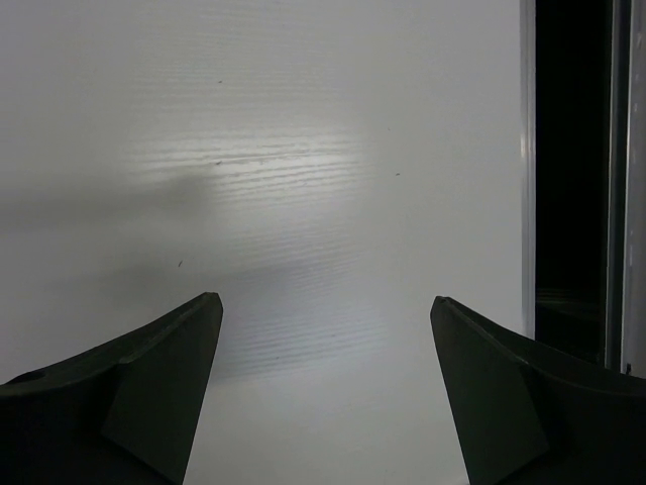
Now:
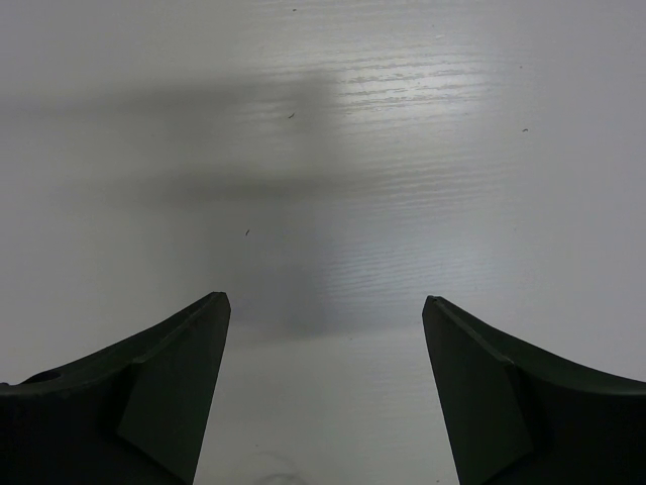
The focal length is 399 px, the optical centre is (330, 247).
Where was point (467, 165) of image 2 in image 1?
[360, 200]
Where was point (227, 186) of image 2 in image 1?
[162, 222]
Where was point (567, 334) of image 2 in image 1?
hidden
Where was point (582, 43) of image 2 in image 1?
[427, 115]
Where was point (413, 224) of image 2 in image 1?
[323, 249]
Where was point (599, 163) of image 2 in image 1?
[450, 197]
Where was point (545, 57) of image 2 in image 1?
[404, 123]
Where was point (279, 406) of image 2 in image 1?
[212, 436]
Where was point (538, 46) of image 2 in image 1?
[399, 116]
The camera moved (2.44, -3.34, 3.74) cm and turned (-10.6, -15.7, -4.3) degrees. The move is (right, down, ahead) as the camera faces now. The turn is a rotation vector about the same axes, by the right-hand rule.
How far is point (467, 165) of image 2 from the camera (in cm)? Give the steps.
Same point in image 1: (360, 200)
Lens distortion: small
With the camera's turn undone = (360, 200) rotated by (10.6, 15.7, 4.3) degrees = (486, 124)
Disparity in y = 124 − 165 = -41 px
Pixels from centre = 124 − 247 = -123 px
Depth = (focal length × move down − pixels from centre × move ahead) ÷ disparity = (399 × (-3.34) − (-123) × 3.74) ÷ (-41) = (-1332.66 − (-460.02)) ÷ (-41) = -872.64 ÷ (-41) = 21.3 cm
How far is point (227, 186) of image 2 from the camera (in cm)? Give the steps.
Same point in image 1: (162, 222)
Lens distortion: small
With the camera's turn undone = (162, 222) rotated by (10.6, 15.7, 4.3) degrees = (282, 142)
Disparity in x = 282 − 227 = 55 px
Pixels from centre = 282 − 330 = -48 px
Depth = (focal length × move right − pixels from centre × move ahead) ÷ disparity = (399 × 2.44 − (-48) × 3.74) ÷ 55 = (973.56 − (-179.52)) ÷ 55 = 1153.08 ÷ 55 = 21.0 cm
